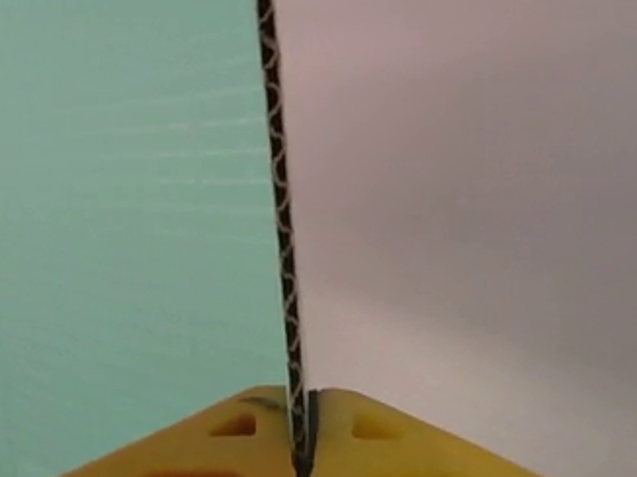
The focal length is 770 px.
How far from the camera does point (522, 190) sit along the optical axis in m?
0.429

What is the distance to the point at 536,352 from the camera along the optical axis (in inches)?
14.81

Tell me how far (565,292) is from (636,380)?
0.059 m

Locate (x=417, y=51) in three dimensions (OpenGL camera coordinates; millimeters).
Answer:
(75, 142, -569)

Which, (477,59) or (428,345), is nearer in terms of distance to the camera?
(428,345)

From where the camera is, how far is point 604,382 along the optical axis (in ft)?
1.128

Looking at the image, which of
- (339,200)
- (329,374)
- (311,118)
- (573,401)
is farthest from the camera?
(311,118)

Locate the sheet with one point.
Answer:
[30, 110]

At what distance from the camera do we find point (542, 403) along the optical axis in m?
0.362

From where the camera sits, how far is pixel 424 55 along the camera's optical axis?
56.0cm

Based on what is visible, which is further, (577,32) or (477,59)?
(477,59)

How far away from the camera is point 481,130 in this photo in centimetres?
47.6

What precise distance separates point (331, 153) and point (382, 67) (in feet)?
0.263

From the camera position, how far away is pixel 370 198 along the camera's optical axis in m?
0.531

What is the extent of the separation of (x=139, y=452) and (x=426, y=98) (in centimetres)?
48.0

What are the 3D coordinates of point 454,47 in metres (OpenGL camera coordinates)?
(0.097, 0.136, -0.535)

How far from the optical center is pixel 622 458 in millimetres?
324
